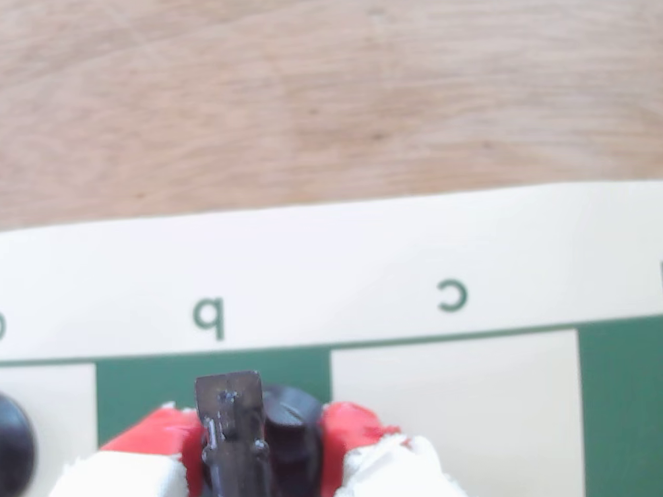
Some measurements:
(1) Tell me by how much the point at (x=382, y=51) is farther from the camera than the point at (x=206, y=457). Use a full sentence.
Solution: The point at (x=382, y=51) sits deeper in the scene than the point at (x=206, y=457), by 2.9 cm.
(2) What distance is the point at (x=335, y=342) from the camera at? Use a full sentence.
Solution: The point at (x=335, y=342) is at a depth of 12.4 cm.
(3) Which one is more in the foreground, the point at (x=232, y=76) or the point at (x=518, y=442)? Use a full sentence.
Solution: Looking at the point at (x=232, y=76) and the point at (x=518, y=442), what sits nearer the lens is the point at (x=518, y=442).
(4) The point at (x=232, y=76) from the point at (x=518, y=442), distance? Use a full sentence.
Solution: The estimated distance from the point at (x=518, y=442) to the point at (x=232, y=76) is 7.7 cm.
